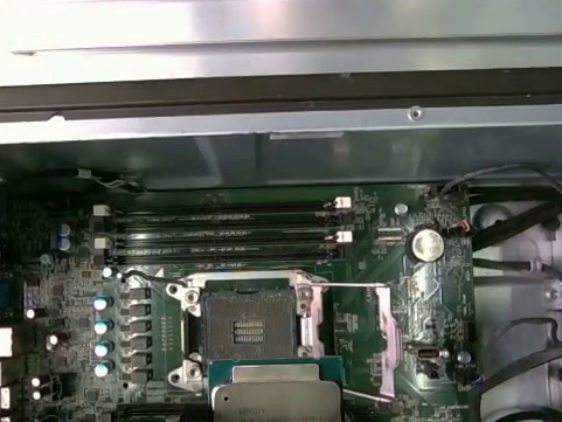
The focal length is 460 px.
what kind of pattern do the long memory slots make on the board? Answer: they make a set of dark parallel stripes with pale clips at the ends.
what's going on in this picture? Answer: it's a view into an open computer case, with a processor at the bottom edge next to a socket on the motherboard.
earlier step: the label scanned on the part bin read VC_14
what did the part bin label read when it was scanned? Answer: VC_14
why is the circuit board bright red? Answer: it's not red, it's green
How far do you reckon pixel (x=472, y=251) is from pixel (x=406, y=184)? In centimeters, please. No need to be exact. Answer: 7 centimeters
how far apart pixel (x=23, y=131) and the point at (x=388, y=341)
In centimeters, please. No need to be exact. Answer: 19 centimeters
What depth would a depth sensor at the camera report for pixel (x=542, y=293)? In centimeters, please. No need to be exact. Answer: 31 centimeters
